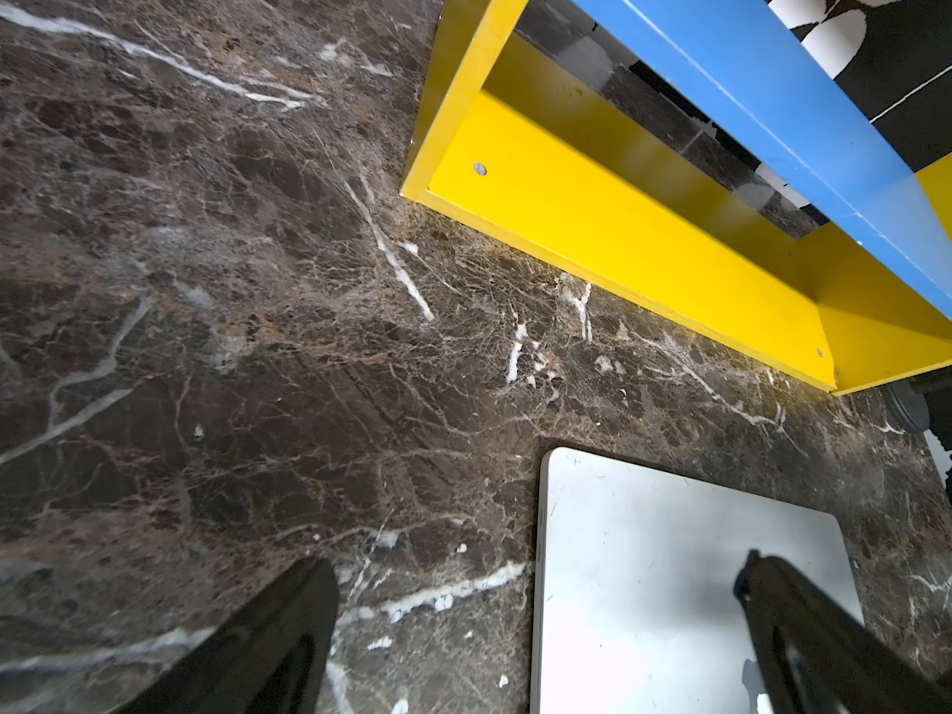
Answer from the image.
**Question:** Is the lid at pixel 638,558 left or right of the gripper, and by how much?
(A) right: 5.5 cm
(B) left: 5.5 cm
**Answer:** (A)

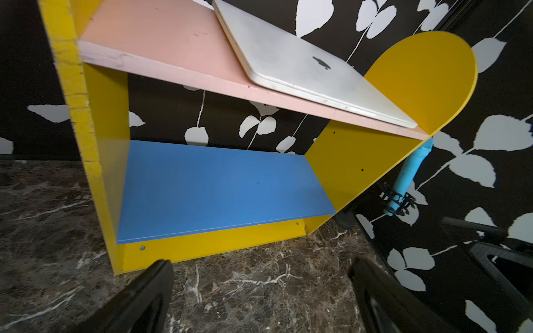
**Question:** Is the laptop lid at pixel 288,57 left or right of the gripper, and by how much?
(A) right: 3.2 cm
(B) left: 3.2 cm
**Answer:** (A)

